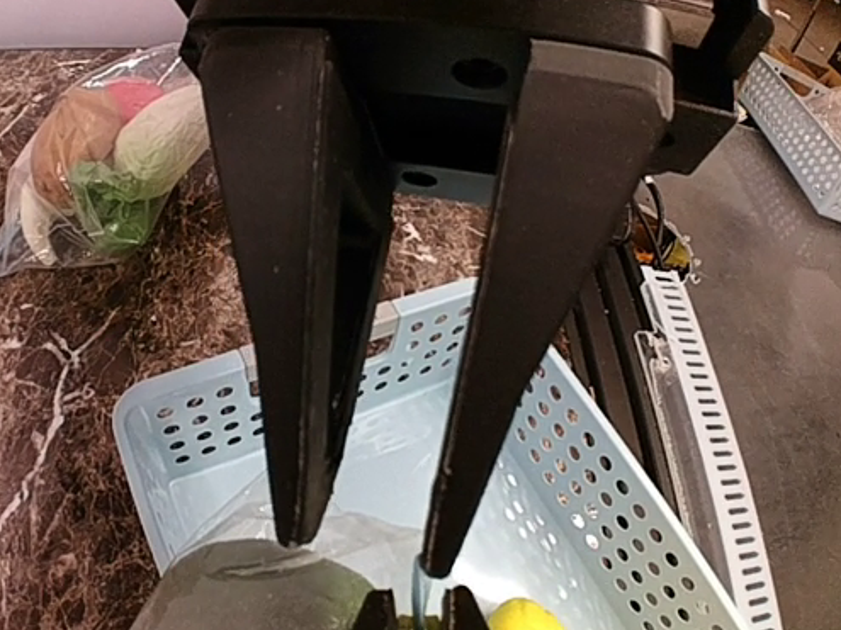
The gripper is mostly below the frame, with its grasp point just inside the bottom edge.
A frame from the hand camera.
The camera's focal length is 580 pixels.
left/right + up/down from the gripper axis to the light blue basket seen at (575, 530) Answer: Go 9.0 centimeters to the right and 15.0 centimeters down.
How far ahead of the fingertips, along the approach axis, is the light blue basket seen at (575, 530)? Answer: Looks like 15.9 centimeters.
